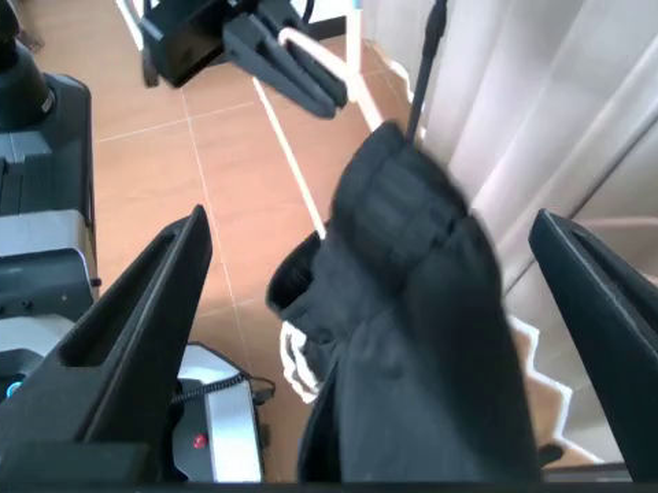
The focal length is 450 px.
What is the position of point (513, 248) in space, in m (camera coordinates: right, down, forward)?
(0.511, 0.006, 1.209)

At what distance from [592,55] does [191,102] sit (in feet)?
4.81

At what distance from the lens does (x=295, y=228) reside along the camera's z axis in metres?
1.54

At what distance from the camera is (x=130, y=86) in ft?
5.93

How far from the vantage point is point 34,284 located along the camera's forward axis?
0.47m

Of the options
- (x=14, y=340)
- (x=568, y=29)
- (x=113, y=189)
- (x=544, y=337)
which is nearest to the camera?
(x=14, y=340)

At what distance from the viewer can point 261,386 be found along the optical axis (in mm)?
1072

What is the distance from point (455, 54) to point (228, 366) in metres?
1.02

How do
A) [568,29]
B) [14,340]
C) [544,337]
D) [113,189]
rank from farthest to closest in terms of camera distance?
[113,189] > [544,337] > [568,29] > [14,340]

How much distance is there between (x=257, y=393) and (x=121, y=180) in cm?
97.8

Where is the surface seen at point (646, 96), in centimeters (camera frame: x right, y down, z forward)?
(51.0, -24.1, 68.9)

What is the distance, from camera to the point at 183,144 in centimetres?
167.8

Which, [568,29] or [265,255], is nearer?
[568,29]

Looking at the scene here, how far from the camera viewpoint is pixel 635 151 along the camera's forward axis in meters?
0.74

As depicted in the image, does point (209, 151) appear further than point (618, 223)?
Yes

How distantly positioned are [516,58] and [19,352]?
1039 millimetres

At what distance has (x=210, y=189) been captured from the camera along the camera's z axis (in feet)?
5.23

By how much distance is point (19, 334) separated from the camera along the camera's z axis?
0.43m

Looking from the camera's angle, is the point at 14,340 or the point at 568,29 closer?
the point at 14,340

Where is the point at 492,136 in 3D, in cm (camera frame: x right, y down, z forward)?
(43.7, -29.4, 116.6)

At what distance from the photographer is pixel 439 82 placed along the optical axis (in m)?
1.33

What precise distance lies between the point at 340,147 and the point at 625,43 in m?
1.12

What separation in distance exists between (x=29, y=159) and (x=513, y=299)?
1188 millimetres
